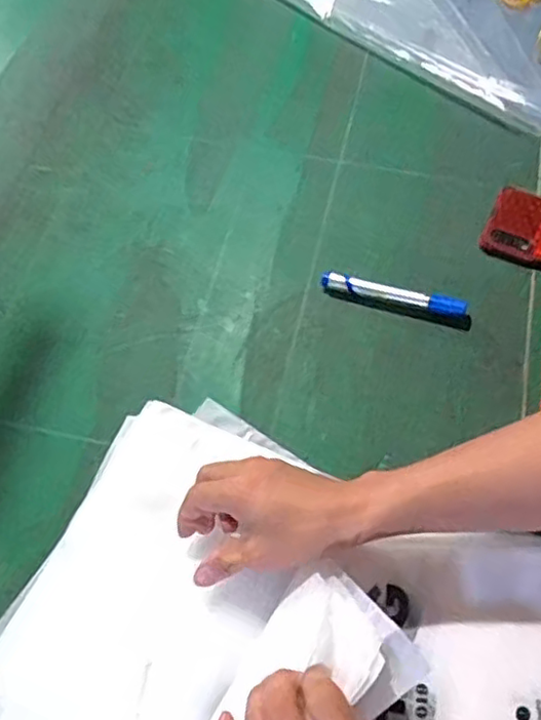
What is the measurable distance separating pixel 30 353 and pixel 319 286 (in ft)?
0.895

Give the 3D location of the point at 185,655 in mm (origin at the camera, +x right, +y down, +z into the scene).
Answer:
(-58, 215, 498)

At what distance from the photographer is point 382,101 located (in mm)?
734

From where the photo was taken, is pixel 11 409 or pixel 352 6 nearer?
pixel 11 409

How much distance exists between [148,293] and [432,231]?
11.45 inches

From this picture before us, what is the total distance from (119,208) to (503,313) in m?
0.405

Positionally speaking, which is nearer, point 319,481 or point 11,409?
point 319,481

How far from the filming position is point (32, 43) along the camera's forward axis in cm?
84.2

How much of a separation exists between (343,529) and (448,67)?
55.6 cm

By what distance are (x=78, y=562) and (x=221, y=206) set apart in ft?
1.193

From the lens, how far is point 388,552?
0.505 meters

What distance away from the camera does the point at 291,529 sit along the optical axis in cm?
45.0

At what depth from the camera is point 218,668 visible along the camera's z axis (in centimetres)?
49.1

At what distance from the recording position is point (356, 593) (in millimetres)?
434

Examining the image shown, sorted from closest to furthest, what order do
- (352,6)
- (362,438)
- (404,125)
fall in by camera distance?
(362,438) < (404,125) < (352,6)

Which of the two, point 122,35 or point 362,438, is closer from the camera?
point 362,438

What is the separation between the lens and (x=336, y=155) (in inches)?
27.74

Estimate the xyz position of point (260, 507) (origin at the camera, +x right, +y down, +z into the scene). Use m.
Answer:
(-0.004, 0.100, 0.459)

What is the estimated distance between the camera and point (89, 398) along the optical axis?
62.0 centimetres

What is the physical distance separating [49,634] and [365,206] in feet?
1.562

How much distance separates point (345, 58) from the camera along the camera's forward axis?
76.7cm

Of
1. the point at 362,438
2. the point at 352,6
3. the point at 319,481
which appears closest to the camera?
the point at 319,481

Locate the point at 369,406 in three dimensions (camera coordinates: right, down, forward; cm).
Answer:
(9.0, 4.1, 57.9)
